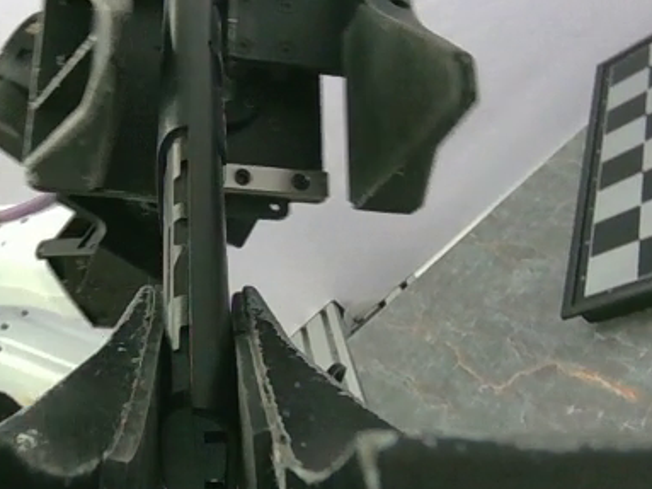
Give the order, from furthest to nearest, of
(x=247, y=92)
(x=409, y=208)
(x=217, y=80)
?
(x=247, y=92) > (x=409, y=208) > (x=217, y=80)

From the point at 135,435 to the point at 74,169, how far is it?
130 mm

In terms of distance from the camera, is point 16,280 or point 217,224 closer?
point 217,224

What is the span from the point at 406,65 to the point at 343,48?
2.34 inches

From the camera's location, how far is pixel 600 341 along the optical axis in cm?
51.2

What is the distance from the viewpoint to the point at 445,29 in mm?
731

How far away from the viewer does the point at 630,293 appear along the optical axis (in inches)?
19.29

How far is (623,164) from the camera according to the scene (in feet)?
1.92

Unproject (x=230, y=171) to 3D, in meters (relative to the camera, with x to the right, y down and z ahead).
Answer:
(-0.032, -0.024, 0.238)

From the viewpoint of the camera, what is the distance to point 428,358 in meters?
0.63

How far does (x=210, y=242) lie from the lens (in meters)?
0.13

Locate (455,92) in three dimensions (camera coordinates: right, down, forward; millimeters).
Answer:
(29, -35, 174)

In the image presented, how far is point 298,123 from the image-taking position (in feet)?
0.85

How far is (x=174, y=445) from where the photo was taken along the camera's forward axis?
0.387 feet

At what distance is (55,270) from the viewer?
1.230ft

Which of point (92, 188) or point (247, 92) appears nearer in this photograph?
point (92, 188)

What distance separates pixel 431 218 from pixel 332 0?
1.833 feet

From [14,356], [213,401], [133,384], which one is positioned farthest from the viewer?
[14,356]

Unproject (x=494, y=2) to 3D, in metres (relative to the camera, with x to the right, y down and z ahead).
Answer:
(0.157, -0.231, 0.725)

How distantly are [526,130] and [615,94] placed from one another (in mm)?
119

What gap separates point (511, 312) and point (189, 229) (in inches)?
19.46

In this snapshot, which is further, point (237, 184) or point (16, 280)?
point (16, 280)

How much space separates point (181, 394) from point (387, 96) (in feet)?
0.39
